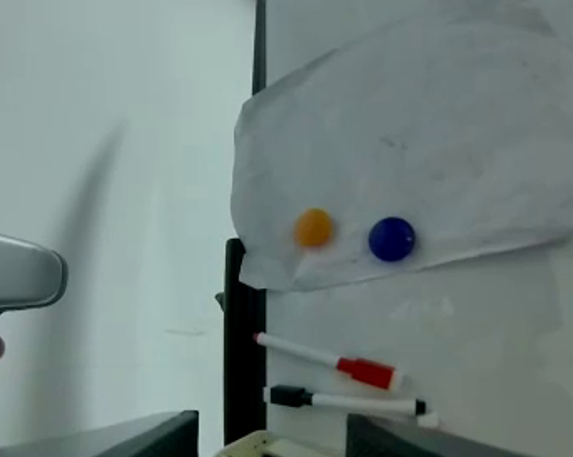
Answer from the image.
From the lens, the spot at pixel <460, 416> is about 10.3 cm away.
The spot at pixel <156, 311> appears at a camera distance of 43.0 cm.
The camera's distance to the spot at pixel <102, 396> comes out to 29.3 cm.
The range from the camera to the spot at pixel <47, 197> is 33.0 cm.
